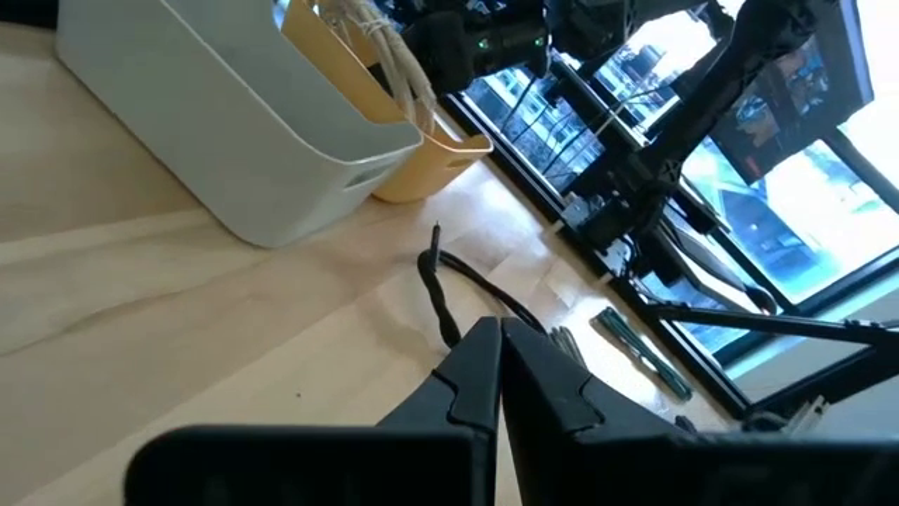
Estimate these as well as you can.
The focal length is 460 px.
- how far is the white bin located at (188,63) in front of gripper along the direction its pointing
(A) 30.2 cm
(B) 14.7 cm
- B
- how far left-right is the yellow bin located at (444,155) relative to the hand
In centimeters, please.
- left by 1.9 cm
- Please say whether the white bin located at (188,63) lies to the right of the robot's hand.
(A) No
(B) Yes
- A
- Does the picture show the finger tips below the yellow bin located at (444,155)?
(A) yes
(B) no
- A
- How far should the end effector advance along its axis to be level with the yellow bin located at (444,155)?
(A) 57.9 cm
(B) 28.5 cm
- B
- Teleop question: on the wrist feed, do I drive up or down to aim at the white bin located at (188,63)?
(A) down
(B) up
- B
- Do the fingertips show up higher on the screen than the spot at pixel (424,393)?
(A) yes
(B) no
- A
